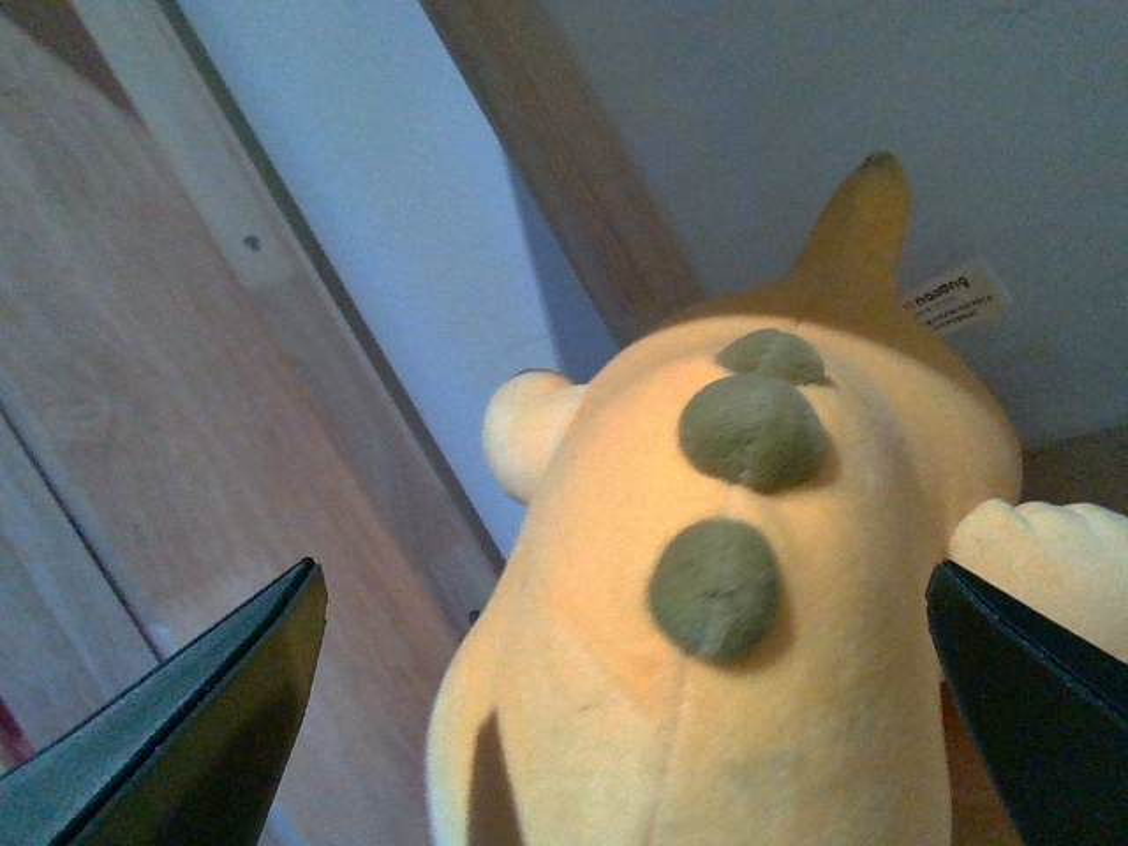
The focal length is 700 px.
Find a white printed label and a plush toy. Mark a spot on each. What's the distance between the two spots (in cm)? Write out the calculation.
White printed label: pixel (961, 298), depth ≈ 23.3 cm
Plush toy: pixel (695, 665), depth ≈ 9.1 cm
Gap in the image plane ≈ 13.8 cm
Depth gap = 23.3 - 9.1 = 14.2 cm
Straight-line distance = sqrt(gap in the image plane^2 + depth gap^2) = sqrt(13.8^2 + 14.2^2) = 19.8 cm
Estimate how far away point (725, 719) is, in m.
0.09
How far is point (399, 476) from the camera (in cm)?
53.8
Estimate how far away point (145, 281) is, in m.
0.19
